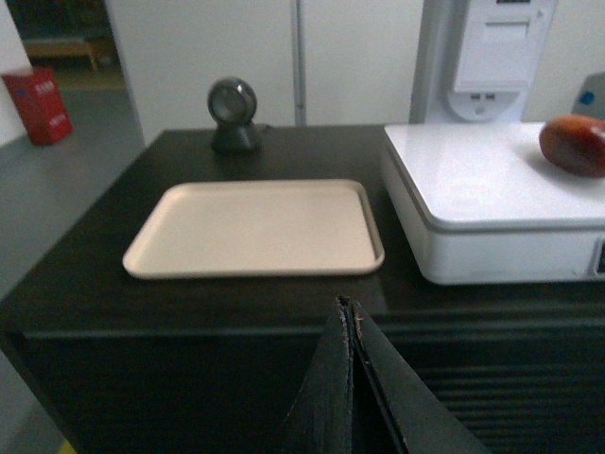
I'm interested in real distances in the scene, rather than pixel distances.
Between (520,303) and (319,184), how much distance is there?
0.327 m

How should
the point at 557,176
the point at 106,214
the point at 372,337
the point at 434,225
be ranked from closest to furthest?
1. the point at 372,337
2. the point at 434,225
3. the point at 557,176
4. the point at 106,214

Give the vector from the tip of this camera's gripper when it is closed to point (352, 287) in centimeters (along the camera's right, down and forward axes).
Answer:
(3.4, 3.3, 30.9)

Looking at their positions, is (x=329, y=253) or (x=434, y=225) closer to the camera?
(x=434, y=225)

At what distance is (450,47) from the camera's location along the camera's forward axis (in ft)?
1.900

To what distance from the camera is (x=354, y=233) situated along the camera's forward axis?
0.491 meters

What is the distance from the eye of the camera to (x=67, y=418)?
17.86 inches

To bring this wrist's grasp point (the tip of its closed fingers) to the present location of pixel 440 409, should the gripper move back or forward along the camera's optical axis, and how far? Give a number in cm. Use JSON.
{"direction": "back", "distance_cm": 3.6}

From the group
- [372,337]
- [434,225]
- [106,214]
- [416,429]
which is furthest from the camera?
[106,214]

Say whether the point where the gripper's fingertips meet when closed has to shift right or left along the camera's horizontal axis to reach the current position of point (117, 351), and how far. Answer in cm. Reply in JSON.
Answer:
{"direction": "left", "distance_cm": 21.2}

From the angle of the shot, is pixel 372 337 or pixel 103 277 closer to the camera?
pixel 372 337

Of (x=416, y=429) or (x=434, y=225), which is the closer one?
(x=416, y=429)

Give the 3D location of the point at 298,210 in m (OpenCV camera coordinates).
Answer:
(-0.020, -0.036, 0.545)

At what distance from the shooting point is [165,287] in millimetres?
420

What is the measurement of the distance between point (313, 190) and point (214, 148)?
0.863 feet

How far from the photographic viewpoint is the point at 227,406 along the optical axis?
42.7cm

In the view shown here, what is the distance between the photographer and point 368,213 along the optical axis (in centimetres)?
51.9

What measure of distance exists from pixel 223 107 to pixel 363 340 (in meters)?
0.707

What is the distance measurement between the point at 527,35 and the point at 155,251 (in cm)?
60.0

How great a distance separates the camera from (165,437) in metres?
0.464

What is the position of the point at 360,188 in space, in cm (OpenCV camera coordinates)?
(7.3, -7.1, 57.6)

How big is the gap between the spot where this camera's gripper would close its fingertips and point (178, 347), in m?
0.336

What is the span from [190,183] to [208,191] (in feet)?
0.183

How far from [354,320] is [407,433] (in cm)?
3.3

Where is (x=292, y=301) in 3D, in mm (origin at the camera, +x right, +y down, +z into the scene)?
(-20, 69, 395)

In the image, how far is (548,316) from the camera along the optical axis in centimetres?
37.7

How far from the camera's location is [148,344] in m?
0.388
